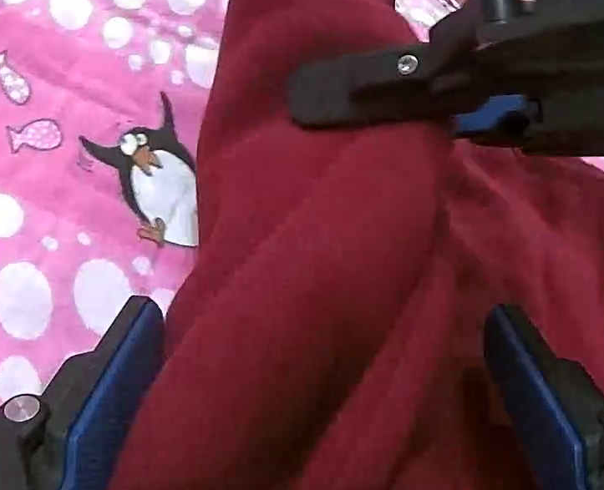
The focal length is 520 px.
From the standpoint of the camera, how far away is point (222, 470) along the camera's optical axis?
91 millimetres

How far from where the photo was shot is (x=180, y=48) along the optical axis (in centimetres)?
20.5

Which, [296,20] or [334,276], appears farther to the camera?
[296,20]

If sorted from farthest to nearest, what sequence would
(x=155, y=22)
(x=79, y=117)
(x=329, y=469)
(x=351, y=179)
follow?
(x=155, y=22) > (x=79, y=117) > (x=351, y=179) > (x=329, y=469)

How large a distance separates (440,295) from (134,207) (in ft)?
0.333

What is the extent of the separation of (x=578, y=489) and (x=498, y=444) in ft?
0.135

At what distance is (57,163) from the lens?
0.155m

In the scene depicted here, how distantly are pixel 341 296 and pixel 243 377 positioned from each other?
1.04 inches

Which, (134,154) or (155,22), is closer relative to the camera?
(134,154)

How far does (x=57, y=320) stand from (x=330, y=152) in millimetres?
87

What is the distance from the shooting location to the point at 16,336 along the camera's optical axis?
119mm

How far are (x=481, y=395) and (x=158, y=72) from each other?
16.9 cm

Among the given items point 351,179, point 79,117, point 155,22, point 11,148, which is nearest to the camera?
point 351,179

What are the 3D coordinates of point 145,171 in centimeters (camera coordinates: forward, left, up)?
(17.4, 5.5, 2.5)

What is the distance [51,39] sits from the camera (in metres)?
0.173

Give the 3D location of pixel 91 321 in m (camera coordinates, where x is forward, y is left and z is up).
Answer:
(0.135, 0.059, -0.023)

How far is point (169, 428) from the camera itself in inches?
3.60

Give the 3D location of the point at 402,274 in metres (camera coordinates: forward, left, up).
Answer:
(0.117, -0.023, -0.007)

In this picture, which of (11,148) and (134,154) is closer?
(11,148)

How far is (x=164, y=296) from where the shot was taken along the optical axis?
0.506ft

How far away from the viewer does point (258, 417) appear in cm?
9.6

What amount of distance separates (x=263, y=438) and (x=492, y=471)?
0.168 feet

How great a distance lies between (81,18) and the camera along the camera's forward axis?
18.3cm
